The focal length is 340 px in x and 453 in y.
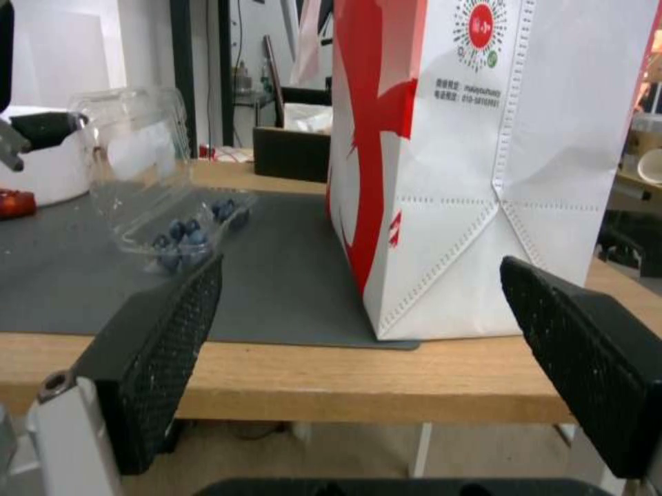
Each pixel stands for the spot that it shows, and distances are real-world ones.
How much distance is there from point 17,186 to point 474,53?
22.76 inches

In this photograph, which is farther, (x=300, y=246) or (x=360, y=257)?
(x=300, y=246)

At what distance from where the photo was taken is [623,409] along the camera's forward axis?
0.238 feet

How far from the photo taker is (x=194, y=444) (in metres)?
1.147

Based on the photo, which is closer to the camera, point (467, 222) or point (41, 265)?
point (467, 222)

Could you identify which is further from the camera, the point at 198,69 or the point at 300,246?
the point at 198,69

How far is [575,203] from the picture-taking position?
0.281 metres

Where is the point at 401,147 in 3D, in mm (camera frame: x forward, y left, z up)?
(243, -51, 57)

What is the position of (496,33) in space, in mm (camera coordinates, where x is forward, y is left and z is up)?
(237, -119, 117)

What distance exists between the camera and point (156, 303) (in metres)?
0.086

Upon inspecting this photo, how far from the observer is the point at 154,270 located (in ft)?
1.191

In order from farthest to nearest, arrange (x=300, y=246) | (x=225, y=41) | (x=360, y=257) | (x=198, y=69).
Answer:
(x=225, y=41)
(x=198, y=69)
(x=300, y=246)
(x=360, y=257)

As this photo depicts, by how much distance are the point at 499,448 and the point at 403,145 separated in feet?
4.310

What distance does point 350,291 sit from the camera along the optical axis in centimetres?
36.1

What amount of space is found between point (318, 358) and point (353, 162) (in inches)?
5.73

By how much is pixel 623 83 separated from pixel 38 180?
679mm

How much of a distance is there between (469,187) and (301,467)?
105.6 centimetres

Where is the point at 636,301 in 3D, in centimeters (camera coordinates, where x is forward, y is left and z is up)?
(39.5, -36.4, -4.5)

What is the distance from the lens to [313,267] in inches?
15.82

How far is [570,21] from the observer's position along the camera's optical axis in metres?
0.243

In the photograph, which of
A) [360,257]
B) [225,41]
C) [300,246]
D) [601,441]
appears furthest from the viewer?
[225,41]

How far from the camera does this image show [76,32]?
70.9 centimetres

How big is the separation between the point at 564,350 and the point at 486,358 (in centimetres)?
21.0
